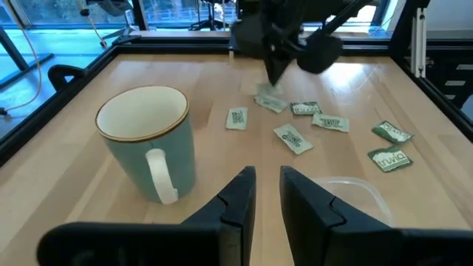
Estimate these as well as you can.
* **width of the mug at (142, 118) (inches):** 3.3
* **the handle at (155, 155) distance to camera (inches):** 8.7
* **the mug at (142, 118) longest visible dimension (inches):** 5.6
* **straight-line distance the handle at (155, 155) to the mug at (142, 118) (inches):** 1.8
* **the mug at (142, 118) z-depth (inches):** 9.5
